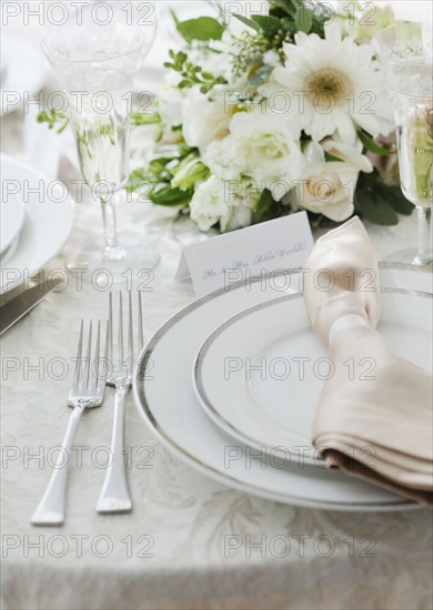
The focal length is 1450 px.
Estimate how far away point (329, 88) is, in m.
1.191
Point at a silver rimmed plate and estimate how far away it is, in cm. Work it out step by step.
Position in the image: (209, 439)
Edges: (158, 331), (364, 510)
Size in pixels = sqrt((364 - 158)^2 + (510 - 331)^2) = 273 px
Actual size ≈ 16.6 cm
Distance from the camera = focal length * actual size / size in pixels = 1450 * 16.6 / 273 = 88.2 cm
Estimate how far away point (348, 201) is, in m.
1.205
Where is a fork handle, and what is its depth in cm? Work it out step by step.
Position in the image: (117, 466)
Edges: (113, 511), (121, 387)
Size in pixels = sqrt((121 - 113)^2 + (511 - 387)^2) = 124 px
Actual size ≈ 7.5 cm
Distance from the camera = focal length * actual size / size in pixels = 1450 * 7.5 / 124 = 87.7 cm
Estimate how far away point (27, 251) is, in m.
1.136
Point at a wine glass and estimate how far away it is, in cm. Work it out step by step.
Position in the image: (102, 131)
Edges: (91, 22), (118, 282)
Size in pixels = sqrt((118 - 91)^2 + (282 - 22)^2) = 261 px
Actual size ≈ 20.6 cm
Distance from the camera = focal length * actual size / size in pixels = 1450 * 20.6 / 261 = 114.4 cm
